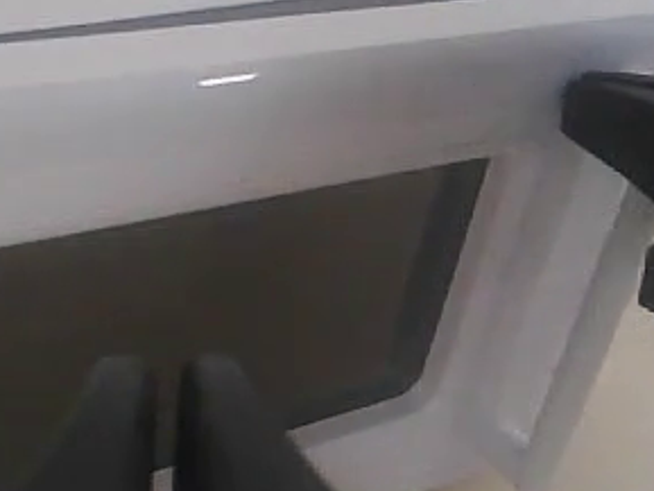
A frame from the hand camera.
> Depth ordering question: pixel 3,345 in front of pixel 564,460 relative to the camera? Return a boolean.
True
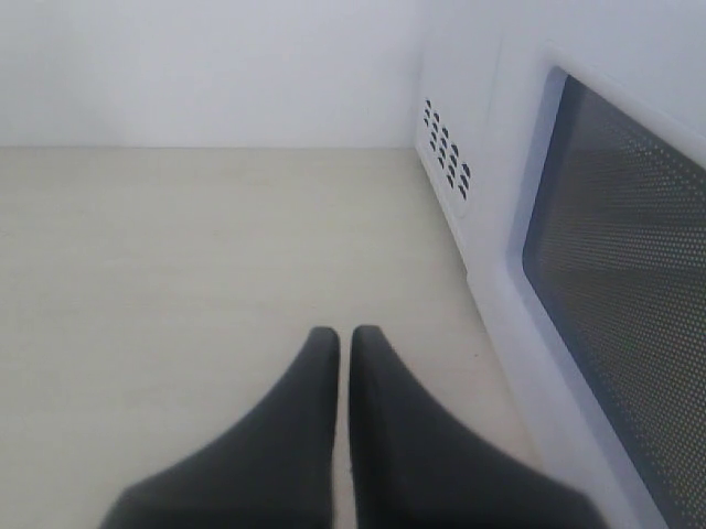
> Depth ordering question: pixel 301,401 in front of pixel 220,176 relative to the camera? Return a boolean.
True
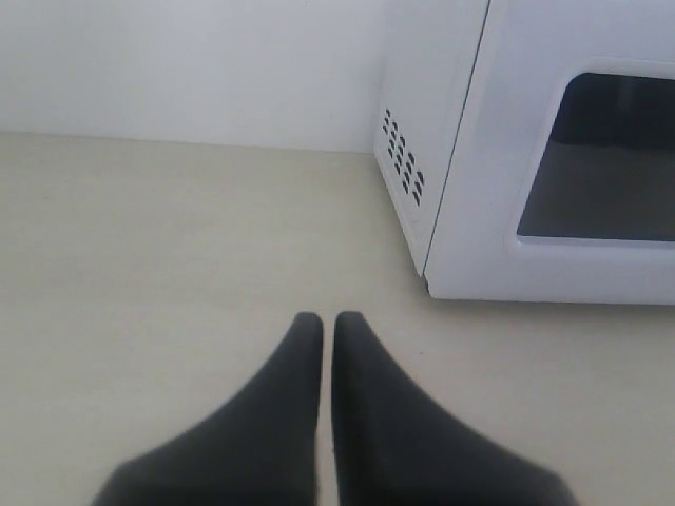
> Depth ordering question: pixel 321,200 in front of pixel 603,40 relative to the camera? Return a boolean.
False
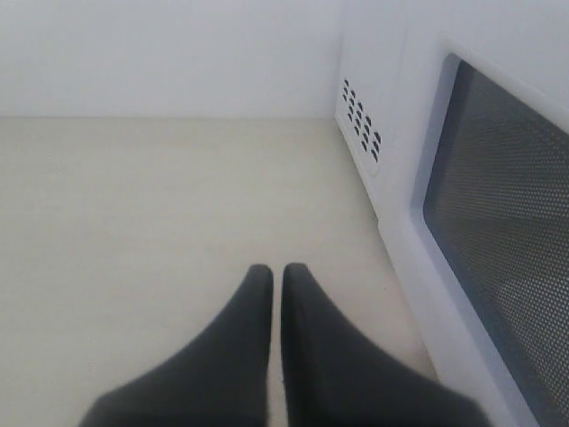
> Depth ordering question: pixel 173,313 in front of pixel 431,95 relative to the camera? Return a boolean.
False
